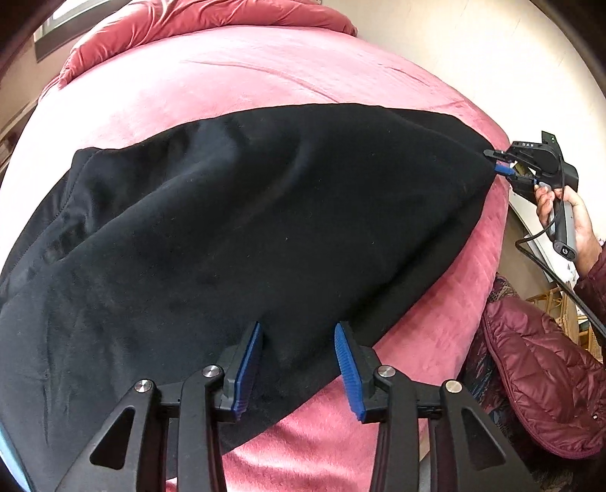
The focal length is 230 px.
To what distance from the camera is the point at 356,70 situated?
0.415 metres

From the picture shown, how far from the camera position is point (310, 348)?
5.02 inches

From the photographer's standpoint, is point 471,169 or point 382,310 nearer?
point 382,310

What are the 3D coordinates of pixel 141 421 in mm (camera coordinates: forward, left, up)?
(46, 46, -47)

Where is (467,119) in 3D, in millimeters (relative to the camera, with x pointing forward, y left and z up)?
(506, -552, 475)

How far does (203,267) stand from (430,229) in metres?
0.178

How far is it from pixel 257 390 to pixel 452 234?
0.212 meters

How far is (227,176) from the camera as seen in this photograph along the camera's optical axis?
0.143 meters

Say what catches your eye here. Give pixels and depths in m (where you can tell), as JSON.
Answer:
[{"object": "red duvet", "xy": [189, 23]}, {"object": "maroon quilted jacket", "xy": [542, 371]}, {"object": "pink bedspread", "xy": [264, 75], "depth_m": 0.301}]

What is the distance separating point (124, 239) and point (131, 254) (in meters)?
0.012

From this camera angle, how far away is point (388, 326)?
0.496ft

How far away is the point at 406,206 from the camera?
17.6 centimetres

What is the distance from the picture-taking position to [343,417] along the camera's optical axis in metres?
0.132

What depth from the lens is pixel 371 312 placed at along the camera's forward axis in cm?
15.0

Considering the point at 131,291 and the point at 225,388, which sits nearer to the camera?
the point at 225,388

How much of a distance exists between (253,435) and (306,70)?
1.748 feet

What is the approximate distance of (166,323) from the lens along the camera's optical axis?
11.6cm

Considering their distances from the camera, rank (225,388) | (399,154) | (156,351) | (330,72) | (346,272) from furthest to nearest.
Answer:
(330,72), (399,154), (346,272), (156,351), (225,388)
